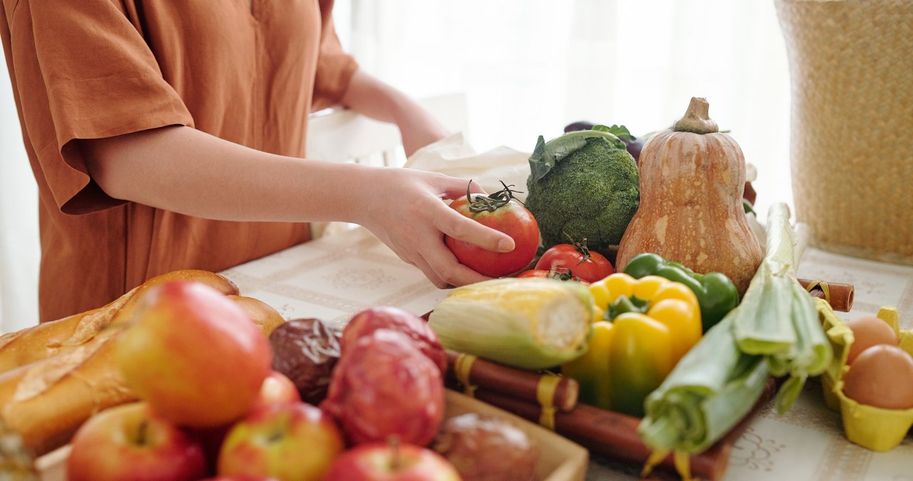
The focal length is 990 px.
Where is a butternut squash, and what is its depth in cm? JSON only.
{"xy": [693, 202], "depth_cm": 100.4}
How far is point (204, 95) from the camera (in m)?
1.290
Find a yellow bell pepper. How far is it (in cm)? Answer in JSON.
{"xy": [633, 340], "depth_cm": 75.2}
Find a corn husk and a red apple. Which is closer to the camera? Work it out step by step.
Corn husk: at (516, 321), depth ≈ 73.7 cm
Red apple: at (194, 354), depth ≈ 60.7 cm
Compare the depths: 60.7 < 73.7
Closer: red apple
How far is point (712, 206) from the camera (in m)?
1.003
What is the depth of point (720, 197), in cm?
100.4
